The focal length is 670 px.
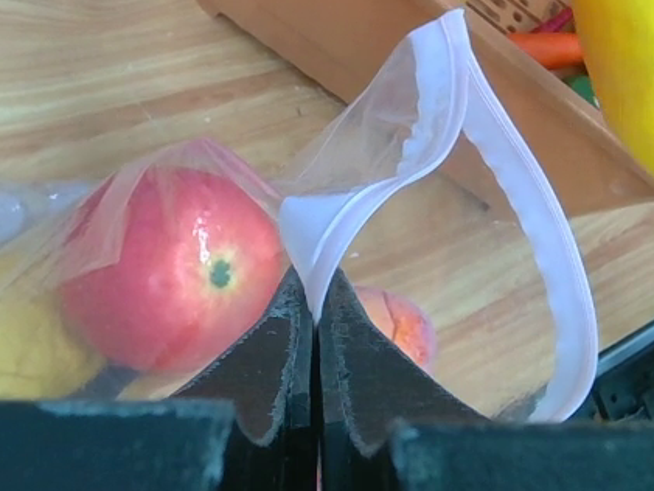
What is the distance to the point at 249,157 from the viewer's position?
427mm

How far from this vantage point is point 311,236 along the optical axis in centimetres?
14.0

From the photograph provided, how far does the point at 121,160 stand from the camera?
39.5 centimetres

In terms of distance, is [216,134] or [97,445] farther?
[216,134]

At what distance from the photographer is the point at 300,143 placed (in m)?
0.444

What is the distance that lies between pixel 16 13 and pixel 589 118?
0.324m

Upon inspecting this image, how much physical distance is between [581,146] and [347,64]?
0.138 metres

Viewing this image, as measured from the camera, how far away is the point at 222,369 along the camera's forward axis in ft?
0.298

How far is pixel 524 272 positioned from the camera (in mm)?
503

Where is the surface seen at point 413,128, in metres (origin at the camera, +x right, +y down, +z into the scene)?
(0.022, -0.029, 0.166)

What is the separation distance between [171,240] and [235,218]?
0.082 feet

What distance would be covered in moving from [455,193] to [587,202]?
0.357ft

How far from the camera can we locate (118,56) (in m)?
0.404

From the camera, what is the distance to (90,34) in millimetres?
399

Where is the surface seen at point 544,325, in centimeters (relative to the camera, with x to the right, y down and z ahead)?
(16.1, 5.9, 50.2)

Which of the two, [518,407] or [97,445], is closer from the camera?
[97,445]

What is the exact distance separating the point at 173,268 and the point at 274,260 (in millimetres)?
37

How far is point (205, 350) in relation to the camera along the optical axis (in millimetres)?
243

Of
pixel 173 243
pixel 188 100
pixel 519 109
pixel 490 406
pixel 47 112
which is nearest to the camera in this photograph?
pixel 173 243

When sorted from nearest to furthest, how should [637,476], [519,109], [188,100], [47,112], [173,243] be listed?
[637,476] → [173,243] → [519,109] → [47,112] → [188,100]

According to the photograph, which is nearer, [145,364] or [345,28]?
[145,364]

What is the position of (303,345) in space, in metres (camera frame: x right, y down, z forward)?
(-0.003, 0.015, 0.101)

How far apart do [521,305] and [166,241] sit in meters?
0.327
